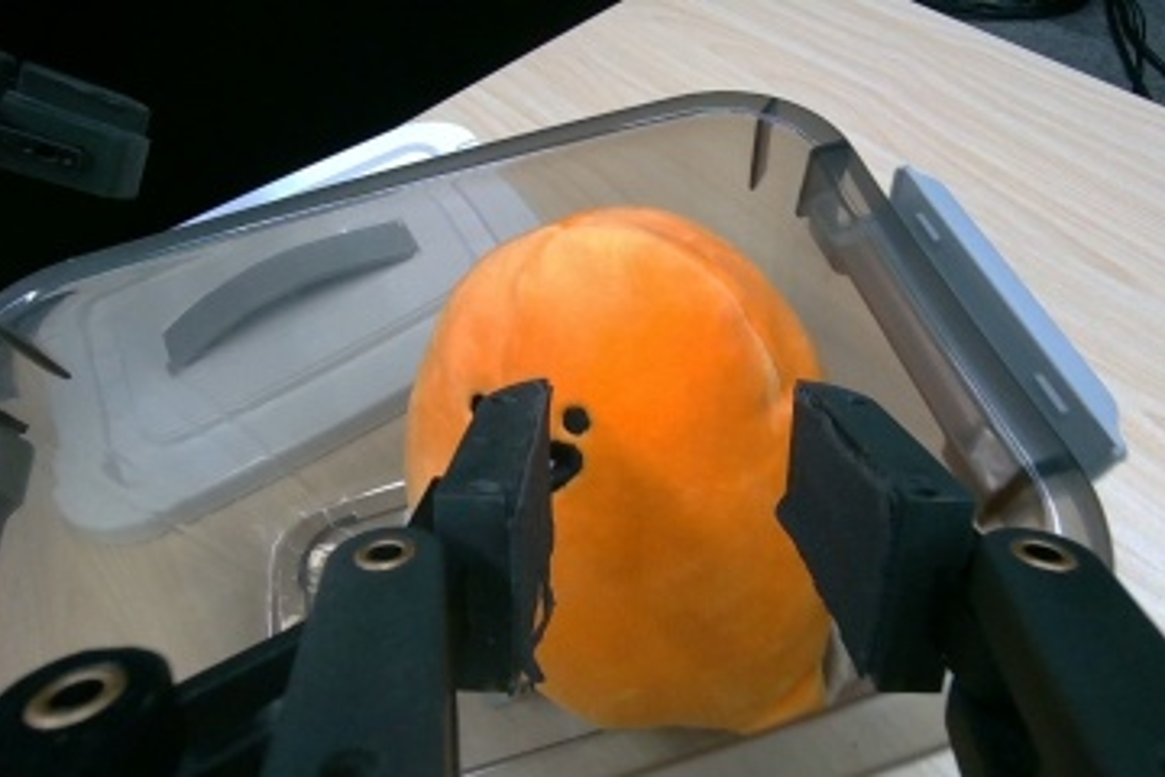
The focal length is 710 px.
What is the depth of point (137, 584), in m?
0.272
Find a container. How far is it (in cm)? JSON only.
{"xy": [166, 390], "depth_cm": 22.4}
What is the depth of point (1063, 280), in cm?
30.2
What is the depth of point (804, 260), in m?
0.194
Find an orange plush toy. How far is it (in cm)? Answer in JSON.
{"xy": [619, 305], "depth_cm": 14.3}
